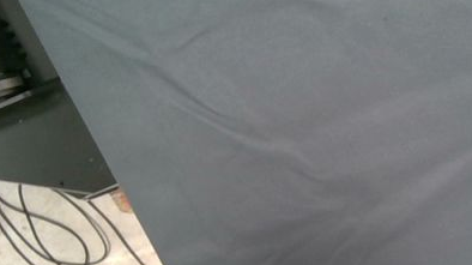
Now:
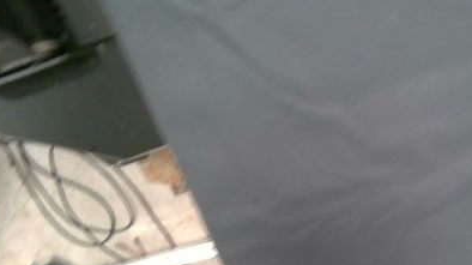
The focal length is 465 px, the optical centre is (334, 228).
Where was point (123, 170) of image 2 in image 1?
[94, 203]
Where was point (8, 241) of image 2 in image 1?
out of view
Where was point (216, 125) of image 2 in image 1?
[167, 166]
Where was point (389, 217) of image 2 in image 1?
[346, 247]
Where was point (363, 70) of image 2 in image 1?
[309, 105]
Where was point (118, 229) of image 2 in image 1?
[92, 262]
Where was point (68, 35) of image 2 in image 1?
[30, 72]
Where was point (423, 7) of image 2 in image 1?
[363, 43]
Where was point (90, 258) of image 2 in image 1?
out of view
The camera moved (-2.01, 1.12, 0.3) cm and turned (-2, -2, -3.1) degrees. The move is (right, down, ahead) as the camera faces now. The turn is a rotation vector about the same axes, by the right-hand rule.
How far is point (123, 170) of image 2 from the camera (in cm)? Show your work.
Same point in image 1: (94, 203)
Lens distortion: small
Corrected for the turn = (94, 203) rotated by (2, 2, 3.1) degrees = (116, 175)
Disparity in x = 116 − 123 = -7 px, too small to triangulate
Depth by eye ≈ 126.6 cm
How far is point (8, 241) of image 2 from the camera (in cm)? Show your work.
Same point in image 1: out of view, so can't triangulate
Depth by eye ≈ 134.6 cm
